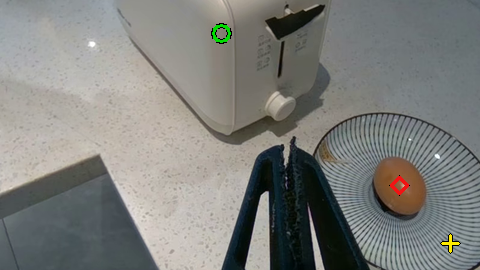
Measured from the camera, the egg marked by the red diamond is 359 mm away.
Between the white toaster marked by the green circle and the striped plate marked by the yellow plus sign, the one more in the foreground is the white toaster.
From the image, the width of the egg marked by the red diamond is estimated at 53 mm.
